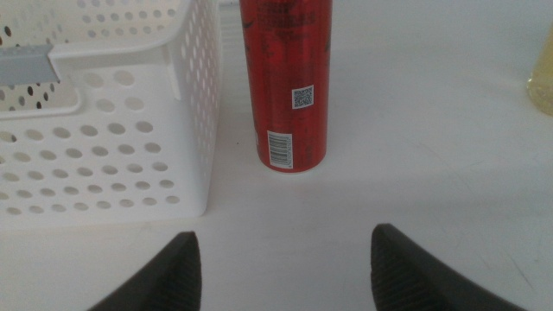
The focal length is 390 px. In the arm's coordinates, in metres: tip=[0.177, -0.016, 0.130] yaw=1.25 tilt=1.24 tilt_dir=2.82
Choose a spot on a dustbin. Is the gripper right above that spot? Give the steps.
Dustbin: at (194, 103)
Going straight down, the gripper lands: below the picture
Offset right in the picture ≈ -0.054 m
Offset up in the picture ≈ 0.135 m
Picture right, in the arm's axes = (cos(yaw), sin(yaw)) = (cos(1.25), sin(1.25)) = (0.315, 0.949)
Picture up, in the arm's axes = (-sin(yaw), cos(yaw)) = (-0.949, 0.315)
Move = offset right × picture right + offset up × picture up = -0.054 × (0.315, 0.949) + 0.135 × (-0.949, 0.315) = (-0.145, -0.009) m
New position = tip + move = (0.177, -0.016) + (-0.145, -0.009) = (0.032, -0.025) m
Length of the move = √((-0.145)² + (-0.009)²) = 0.145 m
Lined up (within 0.02 m)? 0.145 ≥ 0.02, so no
